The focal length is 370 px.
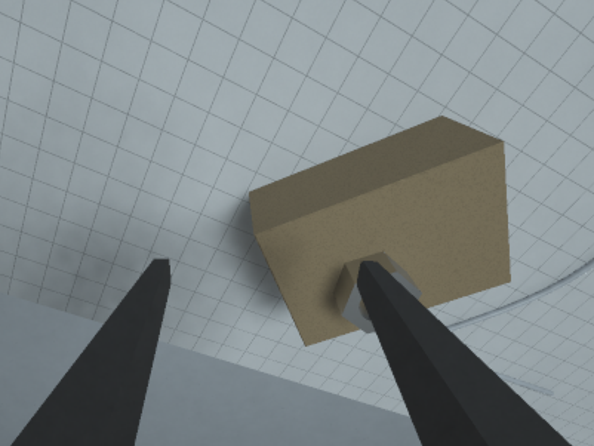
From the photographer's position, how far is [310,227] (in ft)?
0.556

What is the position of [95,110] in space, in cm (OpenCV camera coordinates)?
(-10.3, -5.7, 17.7)

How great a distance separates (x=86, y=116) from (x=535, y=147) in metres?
0.244

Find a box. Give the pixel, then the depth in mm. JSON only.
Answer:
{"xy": [390, 209], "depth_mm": 172}

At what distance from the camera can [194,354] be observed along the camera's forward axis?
3.996 feet

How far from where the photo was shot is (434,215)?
177 mm

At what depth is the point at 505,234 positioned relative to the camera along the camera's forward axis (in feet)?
0.620

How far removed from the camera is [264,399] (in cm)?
137.7

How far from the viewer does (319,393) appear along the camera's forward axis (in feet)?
4.606

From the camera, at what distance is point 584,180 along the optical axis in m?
0.246

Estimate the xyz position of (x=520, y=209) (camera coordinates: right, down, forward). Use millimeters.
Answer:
(133, -7, 249)

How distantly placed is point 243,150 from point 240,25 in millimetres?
59

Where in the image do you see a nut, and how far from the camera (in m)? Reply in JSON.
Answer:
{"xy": [351, 295], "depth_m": 0.170}

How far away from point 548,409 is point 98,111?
43.0cm

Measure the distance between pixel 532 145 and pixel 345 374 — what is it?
19.9 cm

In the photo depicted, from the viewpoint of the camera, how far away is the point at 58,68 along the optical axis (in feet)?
0.544
